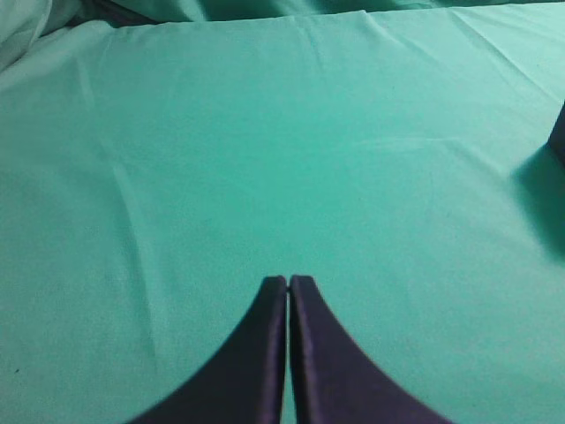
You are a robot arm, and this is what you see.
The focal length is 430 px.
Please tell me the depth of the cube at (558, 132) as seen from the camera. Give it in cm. ~36.4 cm.
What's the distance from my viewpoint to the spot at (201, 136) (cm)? ~41.2 cm.
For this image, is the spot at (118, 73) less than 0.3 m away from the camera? No.
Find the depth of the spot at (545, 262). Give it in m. ~0.288 m.
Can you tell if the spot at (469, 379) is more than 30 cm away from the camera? No.
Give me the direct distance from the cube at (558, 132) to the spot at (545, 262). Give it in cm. ~13.5 cm.
